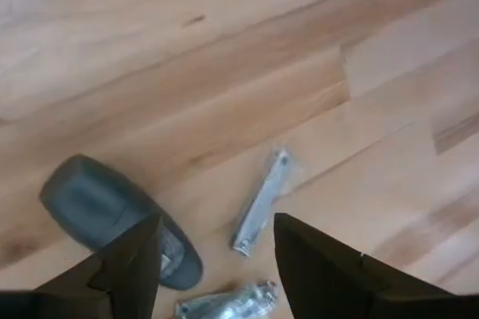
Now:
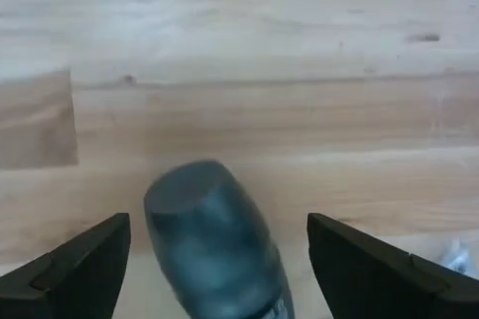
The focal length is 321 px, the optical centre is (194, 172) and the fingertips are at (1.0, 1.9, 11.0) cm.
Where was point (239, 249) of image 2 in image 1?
[110, 203]
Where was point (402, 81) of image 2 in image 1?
[192, 53]
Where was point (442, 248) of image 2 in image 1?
[269, 152]
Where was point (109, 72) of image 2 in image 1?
out of view
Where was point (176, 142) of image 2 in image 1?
[52, 150]
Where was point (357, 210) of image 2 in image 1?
[203, 148]
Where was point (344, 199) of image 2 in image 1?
[190, 143]
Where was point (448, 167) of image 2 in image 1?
[248, 98]
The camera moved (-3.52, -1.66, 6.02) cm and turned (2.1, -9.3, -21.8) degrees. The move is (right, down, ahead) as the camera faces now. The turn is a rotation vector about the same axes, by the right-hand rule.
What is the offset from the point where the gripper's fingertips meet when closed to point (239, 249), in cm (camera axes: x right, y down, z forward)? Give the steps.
In image 1: (110, 203)
Lens distortion: small
With the camera's turn undone = (110, 203) rotated by (-2.1, 9.3, 21.8) degrees = (155, 191)
Shift in x = 155 - 239 = -84 px
Pixels from centre = 155 - 194 = -39 px
Depth = (focal length · move right - pixels from centre · move ahead) / shift = (321 · (-3.52) - (-39) · 6.02) / (-84) = (-1129.92 - (-234.78)) / (-84) = -895.14 / (-84) = 10.7 cm
Right of the camera = (x - centre x) · depth / focal length = (239 - 194) · 10.7 / 321 = 1.5 cm
Down from the camera = (y - centre y) · depth / focal length = (249 - 172) · 10.7 / 321 = 2.6 cm
From the fingertips = (right, down, depth) - fingertips = (1.5, 2.6, 10.7) - (1.0, 1.9, 11.0) = (0.5, 0.7, -0.3) cm
Between the fingers? yes
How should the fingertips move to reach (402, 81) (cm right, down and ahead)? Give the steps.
In image 1: (192, 53)
Lens distortion: small
With the camera's turn undone = (192, 53) rotated by (-2.1, 9.3, 21.8) degrees = (286, 81)
Shift in x = 286 - 402 = -116 px
Pixels from centre = 286 - 194 = 92 px
Depth = (focal length · move right - pixels from centre · move ahead) / shift = (321 · (-3.52) - 92 · 6.02) / (-116) = (-1129.92 - 553.84) / (-116) = -1683.76 / (-116) = 14.5 cm
Right of the camera ≈ 9.6 cm
Down from the camera ≈ -4.2 cm
From the fingertips = (right, down, depth) - fingertips = (9.6, -4.2, 14.5) - (1.0, 1.9, 11.0) = (8.6, -6.1, 3.5) cm
Between the fingers? no
